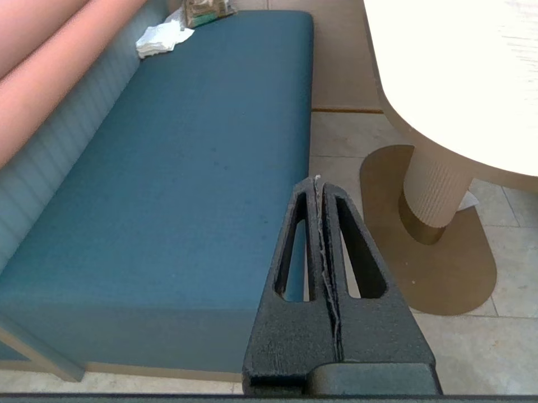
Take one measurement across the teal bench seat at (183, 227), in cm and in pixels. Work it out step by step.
True size ≈ 113.8 cm
Opposite edges: (93, 361), (313, 34)
Apparent size = sqrt((313 - 93)^2 + (361 - 34)^2) = 394 px
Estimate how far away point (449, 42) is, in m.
0.52
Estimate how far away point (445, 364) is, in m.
0.97
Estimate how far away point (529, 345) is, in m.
1.02
